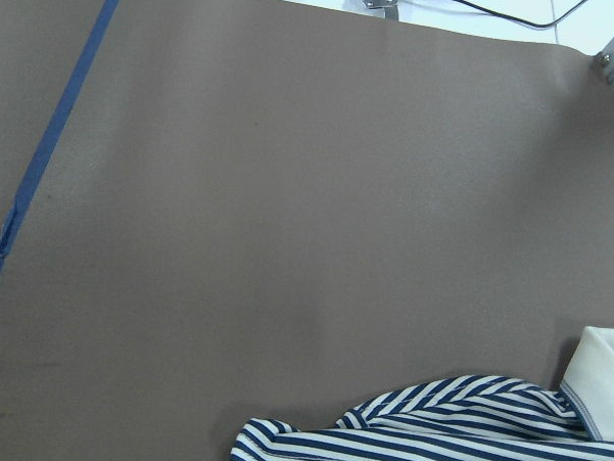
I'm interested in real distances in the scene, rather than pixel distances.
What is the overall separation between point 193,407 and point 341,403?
0.246 ft

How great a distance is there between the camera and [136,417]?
0.767 feet

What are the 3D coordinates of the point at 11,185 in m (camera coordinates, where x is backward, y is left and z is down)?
(-0.278, 0.172, -0.026)

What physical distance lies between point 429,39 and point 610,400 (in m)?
0.27

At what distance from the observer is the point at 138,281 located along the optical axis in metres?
0.26

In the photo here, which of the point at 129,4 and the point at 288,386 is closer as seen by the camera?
the point at 288,386

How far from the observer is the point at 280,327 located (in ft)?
0.85

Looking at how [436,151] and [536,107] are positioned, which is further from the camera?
[536,107]

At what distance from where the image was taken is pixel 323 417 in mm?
242

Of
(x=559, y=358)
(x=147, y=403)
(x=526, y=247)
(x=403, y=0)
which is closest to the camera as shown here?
(x=147, y=403)

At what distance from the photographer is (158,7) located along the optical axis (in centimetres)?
34.5

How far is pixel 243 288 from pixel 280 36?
0.19m

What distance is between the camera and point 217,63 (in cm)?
32.9

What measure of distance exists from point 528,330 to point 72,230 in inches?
10.45

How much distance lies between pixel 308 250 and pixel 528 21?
0.43 meters

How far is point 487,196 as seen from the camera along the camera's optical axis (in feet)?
1.00

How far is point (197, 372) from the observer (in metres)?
0.24

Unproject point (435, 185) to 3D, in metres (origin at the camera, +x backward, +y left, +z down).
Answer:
(-0.305, -0.083, -0.029)

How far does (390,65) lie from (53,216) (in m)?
0.24

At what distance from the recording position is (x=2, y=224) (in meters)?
0.27

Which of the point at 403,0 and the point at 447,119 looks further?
the point at 403,0

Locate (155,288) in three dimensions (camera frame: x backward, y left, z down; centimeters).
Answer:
(-26.1, 8.3, 3.2)

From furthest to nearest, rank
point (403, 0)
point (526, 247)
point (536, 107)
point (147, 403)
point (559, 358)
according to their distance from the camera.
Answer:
point (403, 0) → point (536, 107) → point (526, 247) → point (559, 358) → point (147, 403)
